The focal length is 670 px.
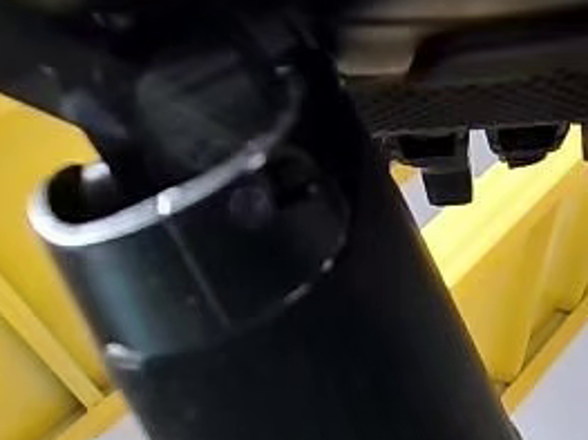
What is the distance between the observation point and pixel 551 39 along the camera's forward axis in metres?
0.059

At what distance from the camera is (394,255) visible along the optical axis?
58 millimetres

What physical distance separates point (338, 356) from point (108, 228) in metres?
0.020

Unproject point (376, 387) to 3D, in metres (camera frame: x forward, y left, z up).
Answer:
(0.056, -0.007, -0.014)

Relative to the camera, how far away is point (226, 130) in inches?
2.25

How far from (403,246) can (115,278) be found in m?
0.023

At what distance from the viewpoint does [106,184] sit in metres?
0.063

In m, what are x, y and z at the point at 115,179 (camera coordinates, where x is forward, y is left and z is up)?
(0.063, 0.015, 0.003)

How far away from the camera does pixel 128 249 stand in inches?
2.18

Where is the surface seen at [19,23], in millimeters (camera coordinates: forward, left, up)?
(61, 21, 15)

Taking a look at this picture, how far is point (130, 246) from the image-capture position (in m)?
0.055

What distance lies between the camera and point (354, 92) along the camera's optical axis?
0.225 feet

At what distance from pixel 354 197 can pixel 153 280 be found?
0.017m

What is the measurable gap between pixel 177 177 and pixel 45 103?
1.2 centimetres

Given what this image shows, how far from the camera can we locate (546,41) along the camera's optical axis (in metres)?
0.059

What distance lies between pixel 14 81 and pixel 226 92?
0.017 meters

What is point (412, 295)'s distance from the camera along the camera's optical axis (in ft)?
0.192
